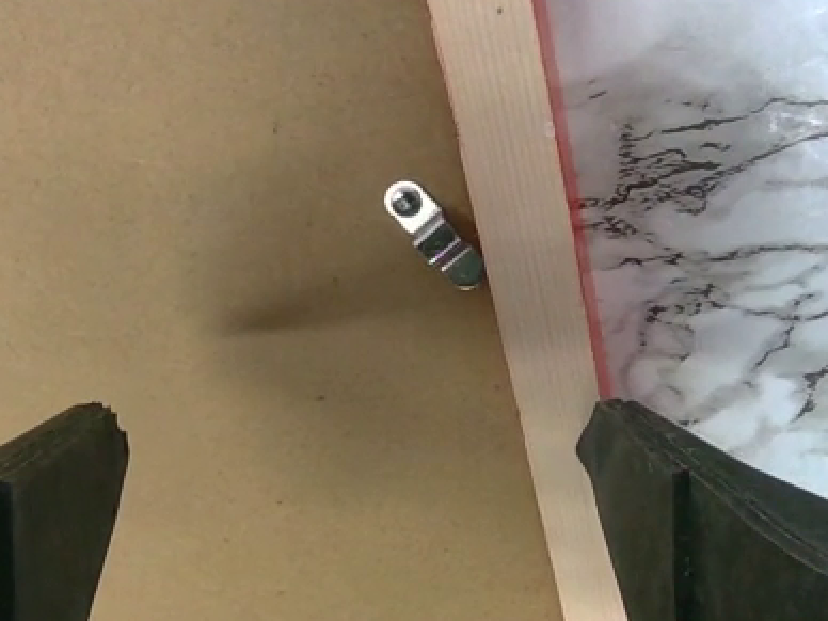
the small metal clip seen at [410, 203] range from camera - 15.8 cm.
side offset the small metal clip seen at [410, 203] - 1.0 cm right.
